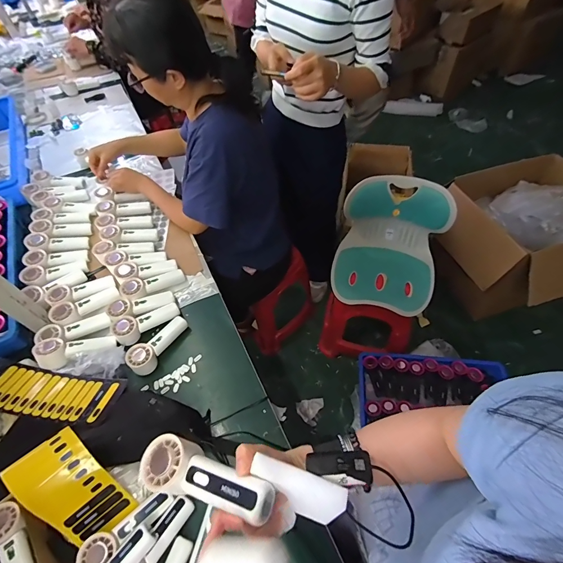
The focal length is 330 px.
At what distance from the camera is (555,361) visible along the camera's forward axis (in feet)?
4.547

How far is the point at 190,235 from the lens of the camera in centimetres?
99.7

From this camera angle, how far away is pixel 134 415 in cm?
60.9

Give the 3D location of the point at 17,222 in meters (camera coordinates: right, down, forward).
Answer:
(-0.803, -0.179, 1.009)

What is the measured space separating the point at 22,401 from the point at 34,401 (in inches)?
0.83

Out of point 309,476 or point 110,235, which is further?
point 110,235

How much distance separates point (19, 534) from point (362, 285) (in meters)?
1.033

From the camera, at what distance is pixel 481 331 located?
1.566 m

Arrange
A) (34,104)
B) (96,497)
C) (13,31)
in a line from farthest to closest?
(13,31) → (34,104) → (96,497)

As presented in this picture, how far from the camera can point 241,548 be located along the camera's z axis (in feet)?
0.767

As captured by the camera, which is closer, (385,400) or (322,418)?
(385,400)

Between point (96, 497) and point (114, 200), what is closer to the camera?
point (96, 497)

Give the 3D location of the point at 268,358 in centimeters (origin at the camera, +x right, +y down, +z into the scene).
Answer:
(-5.6, 34.2, 147.7)

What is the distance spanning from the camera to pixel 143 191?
101.9cm

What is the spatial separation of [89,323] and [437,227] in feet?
3.458

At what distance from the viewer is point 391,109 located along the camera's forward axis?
2543 mm

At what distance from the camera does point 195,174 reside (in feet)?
2.700

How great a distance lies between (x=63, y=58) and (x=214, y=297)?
5.544 ft

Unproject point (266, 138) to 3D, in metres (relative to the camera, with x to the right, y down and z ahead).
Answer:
(-0.043, -0.398, 0.924)

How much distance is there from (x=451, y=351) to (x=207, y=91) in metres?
1.343

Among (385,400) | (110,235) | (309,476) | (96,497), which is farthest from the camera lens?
(385,400)

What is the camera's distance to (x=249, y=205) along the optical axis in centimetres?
93.4
